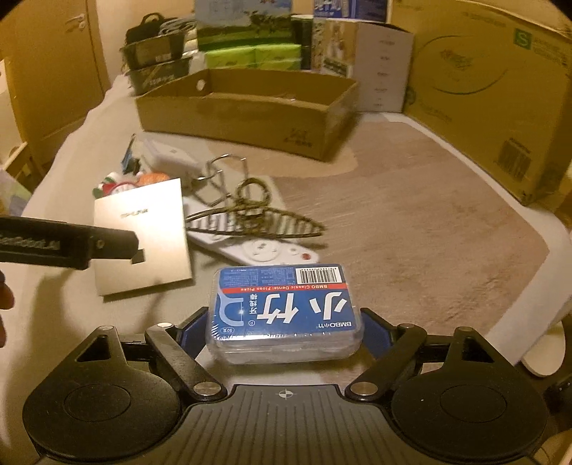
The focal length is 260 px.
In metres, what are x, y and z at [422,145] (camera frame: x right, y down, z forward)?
(0.218, -0.163, 0.364)

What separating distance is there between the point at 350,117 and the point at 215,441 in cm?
46.5

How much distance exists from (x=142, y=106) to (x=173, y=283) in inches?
13.51

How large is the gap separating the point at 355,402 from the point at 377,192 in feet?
0.831

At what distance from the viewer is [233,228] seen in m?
0.214

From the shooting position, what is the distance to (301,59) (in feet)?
1.983

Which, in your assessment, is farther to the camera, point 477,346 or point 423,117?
point 423,117

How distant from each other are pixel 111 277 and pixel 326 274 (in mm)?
167

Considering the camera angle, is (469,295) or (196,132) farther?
(196,132)

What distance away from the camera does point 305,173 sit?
11.57 inches

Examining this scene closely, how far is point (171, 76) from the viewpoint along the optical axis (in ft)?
1.922

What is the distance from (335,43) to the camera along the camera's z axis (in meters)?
0.387

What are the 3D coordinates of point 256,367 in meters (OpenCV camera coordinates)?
(-0.018, 0.073, 0.152)

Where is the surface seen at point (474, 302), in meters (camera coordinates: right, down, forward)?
(0.159, 0.046, 0.180)

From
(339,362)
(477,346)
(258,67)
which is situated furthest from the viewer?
(258,67)

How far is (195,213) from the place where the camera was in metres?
0.216

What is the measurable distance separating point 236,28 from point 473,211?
0.706 metres

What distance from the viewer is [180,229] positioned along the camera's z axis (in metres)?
0.198

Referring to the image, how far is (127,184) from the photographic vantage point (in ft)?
0.715

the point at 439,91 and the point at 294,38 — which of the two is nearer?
the point at 439,91

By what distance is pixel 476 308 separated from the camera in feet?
0.579

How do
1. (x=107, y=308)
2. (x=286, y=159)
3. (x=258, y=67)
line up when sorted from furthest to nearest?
(x=258, y=67), (x=286, y=159), (x=107, y=308)

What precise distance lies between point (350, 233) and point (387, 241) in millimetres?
35
